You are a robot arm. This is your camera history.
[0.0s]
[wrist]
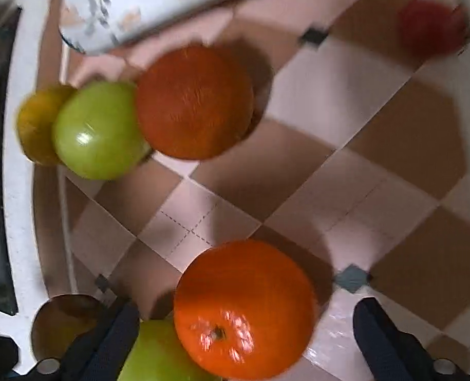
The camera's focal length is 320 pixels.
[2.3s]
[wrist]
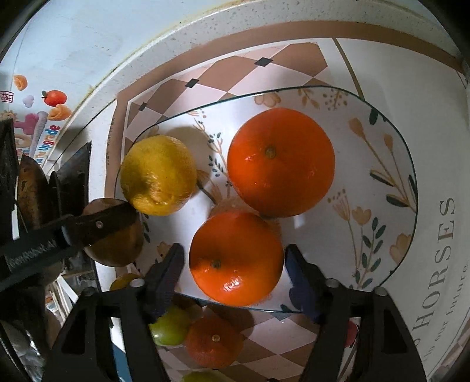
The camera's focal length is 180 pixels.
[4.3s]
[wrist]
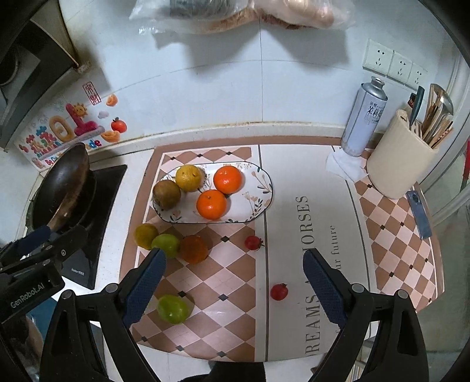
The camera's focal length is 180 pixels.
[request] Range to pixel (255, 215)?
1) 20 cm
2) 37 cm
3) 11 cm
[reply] 2) 37 cm
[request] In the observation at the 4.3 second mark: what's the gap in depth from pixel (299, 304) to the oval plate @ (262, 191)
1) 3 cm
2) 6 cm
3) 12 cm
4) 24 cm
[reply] 3) 12 cm
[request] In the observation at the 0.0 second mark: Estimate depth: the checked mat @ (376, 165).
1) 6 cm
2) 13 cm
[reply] 2) 13 cm
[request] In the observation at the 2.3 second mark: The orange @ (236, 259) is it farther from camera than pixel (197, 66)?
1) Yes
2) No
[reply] 2) No
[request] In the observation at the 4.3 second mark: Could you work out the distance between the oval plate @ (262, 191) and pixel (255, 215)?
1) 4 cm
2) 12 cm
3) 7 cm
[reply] 3) 7 cm
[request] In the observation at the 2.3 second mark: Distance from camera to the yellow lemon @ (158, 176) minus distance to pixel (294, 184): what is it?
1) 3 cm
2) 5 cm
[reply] 1) 3 cm
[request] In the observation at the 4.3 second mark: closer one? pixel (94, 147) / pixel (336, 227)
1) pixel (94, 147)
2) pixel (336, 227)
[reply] 2) pixel (336, 227)
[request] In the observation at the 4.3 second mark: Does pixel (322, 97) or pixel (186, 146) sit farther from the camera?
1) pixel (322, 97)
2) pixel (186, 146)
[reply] 2) pixel (186, 146)
